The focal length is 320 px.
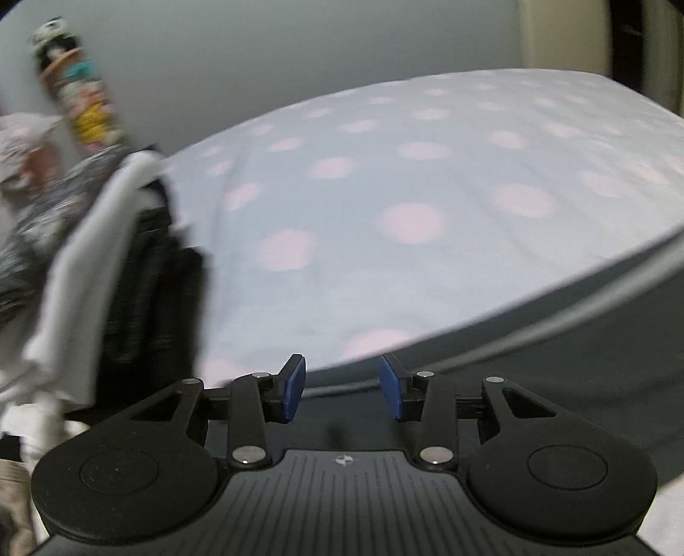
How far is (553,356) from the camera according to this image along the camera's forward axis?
0.224 m

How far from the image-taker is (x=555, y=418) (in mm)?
66

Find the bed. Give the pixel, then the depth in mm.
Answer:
(428, 180), 418 mm

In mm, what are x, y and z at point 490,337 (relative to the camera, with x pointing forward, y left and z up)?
(252, -127, -44)

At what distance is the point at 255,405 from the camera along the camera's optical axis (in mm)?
85

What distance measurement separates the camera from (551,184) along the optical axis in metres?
0.364

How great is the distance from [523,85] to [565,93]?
0.421ft

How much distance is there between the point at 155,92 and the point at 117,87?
264 millimetres

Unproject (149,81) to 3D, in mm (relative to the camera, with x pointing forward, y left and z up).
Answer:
(1236, 1081, 1134)

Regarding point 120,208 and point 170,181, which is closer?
point 120,208

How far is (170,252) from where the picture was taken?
0.320 metres

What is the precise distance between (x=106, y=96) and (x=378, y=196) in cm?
185.0

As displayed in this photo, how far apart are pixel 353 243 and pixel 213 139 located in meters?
0.703

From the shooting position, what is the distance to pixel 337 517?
0.152 ft

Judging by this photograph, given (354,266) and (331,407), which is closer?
(331,407)

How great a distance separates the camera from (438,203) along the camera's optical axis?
0.381m

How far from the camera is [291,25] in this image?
119.3 centimetres

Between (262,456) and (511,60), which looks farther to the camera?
(511,60)
